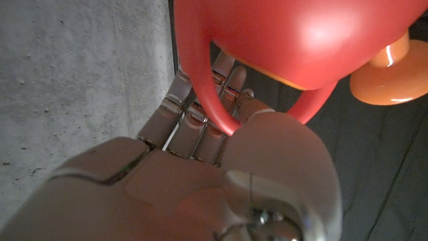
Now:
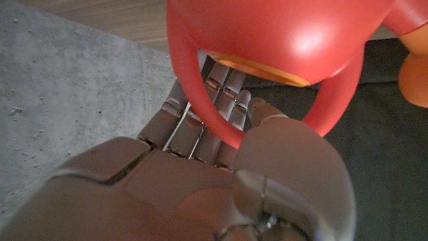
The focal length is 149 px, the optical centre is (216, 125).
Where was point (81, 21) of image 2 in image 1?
out of view
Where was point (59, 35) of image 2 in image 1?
out of view
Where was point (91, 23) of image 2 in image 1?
out of view
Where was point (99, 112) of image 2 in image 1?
[62, 22]
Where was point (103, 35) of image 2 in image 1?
out of view
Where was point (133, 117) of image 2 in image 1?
[102, 42]
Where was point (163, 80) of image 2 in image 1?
[135, 12]
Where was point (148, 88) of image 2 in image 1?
[118, 15]
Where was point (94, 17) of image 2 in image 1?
out of view
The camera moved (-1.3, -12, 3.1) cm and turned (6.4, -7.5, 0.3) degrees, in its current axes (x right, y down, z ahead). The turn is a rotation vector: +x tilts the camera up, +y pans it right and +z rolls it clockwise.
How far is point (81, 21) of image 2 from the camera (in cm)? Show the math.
Match in image 1: out of view, so can't triangulate
Estimated depth ≈ 24.8 cm
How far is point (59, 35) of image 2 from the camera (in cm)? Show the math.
Match in image 1: out of view, so can't triangulate
Estimated depth ≈ 23.7 cm
